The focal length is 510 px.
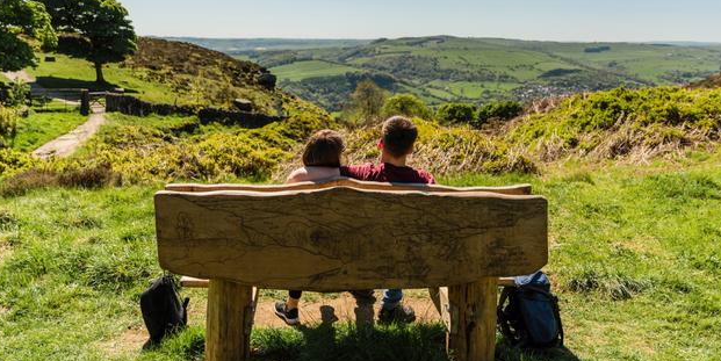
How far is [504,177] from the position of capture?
10.00m

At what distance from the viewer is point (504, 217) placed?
3.21m

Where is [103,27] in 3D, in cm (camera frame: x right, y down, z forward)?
(-1882, -1124, 3752)

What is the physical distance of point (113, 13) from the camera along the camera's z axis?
125 ft

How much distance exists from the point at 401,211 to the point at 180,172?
8.91 meters

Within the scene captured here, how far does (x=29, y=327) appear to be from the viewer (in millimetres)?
4712

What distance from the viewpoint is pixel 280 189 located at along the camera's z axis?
3.24m

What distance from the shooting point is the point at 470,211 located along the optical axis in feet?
10.4

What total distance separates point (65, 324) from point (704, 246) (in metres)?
7.25

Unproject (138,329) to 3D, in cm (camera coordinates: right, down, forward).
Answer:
(-207, 139, 478)

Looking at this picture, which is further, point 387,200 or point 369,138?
point 369,138

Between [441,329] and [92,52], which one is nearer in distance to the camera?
[441,329]

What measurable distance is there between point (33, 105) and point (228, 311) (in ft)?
91.8

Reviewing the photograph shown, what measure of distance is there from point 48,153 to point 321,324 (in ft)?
53.6

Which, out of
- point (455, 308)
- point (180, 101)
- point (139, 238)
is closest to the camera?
point (455, 308)

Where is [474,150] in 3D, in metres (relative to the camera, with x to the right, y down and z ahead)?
(2.41, -0.64, 10.90)

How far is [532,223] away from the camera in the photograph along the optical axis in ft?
10.6

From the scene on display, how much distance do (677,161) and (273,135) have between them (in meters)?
9.86

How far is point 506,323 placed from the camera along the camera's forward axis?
441cm

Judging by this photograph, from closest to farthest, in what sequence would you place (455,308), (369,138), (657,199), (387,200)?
(387,200)
(455,308)
(657,199)
(369,138)

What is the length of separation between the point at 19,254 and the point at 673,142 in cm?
1264

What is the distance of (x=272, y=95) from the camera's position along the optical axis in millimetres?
54062

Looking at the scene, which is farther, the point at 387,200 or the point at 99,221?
the point at 99,221
